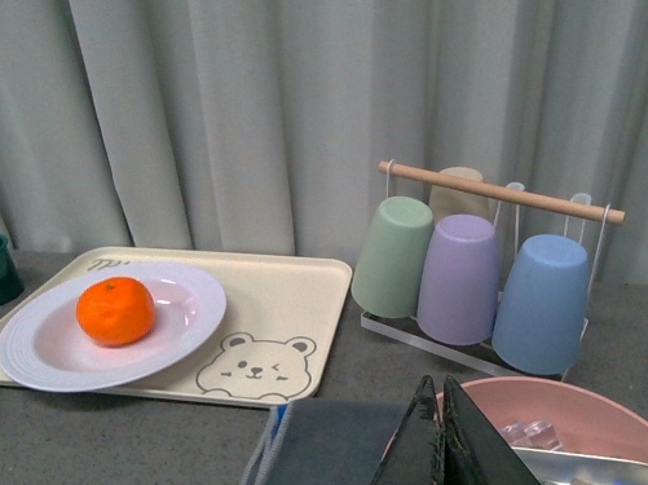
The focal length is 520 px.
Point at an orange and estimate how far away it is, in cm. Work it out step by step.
Position in the image: (117, 311)
Endpoints: (106, 281), (127, 344)
Size in pixels = sqrt((127 - 106)^2 + (344 - 281)^2) = 66 px
Actual size: about 7.3 cm
Depth = focal length * actual size / size in pixels = 520 * 7.3 / 66 = 57.5 cm
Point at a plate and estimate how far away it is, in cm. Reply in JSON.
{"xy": [32, 347], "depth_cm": 52.0}
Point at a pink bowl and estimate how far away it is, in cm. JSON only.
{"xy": [640, 437], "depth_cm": 34.3}
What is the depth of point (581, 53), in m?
0.582
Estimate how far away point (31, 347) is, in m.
0.519
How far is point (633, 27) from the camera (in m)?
0.537
